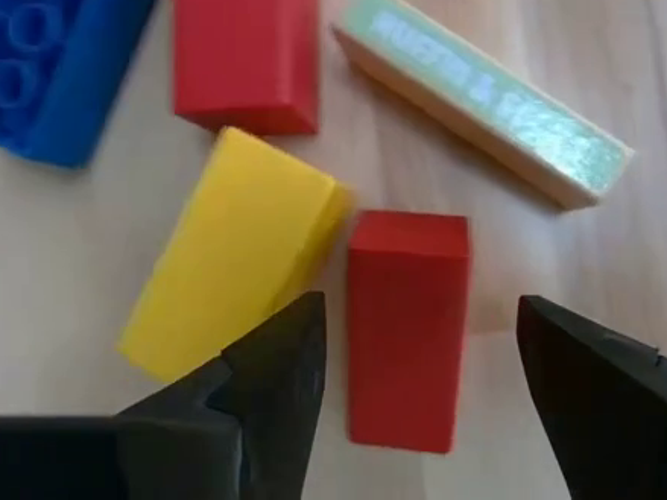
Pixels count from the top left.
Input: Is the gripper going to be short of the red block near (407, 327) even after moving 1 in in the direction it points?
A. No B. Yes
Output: A
